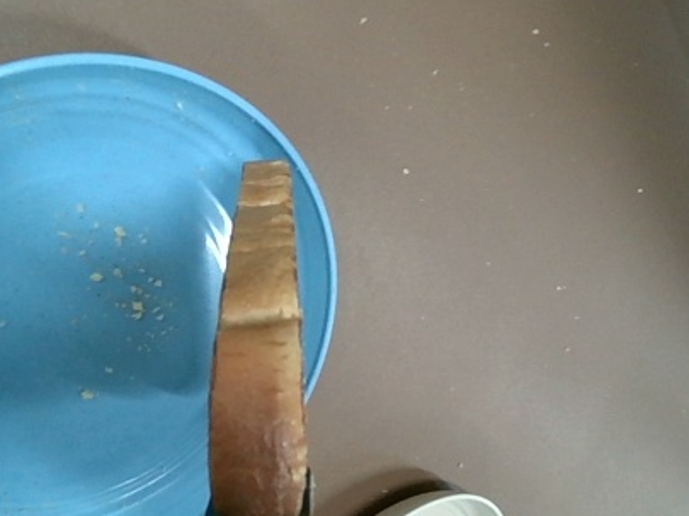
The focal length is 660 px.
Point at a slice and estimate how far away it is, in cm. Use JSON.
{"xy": [262, 351], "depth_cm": 12.6}
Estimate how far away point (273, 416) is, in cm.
12.0
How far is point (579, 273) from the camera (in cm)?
44.8
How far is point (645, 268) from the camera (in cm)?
50.5
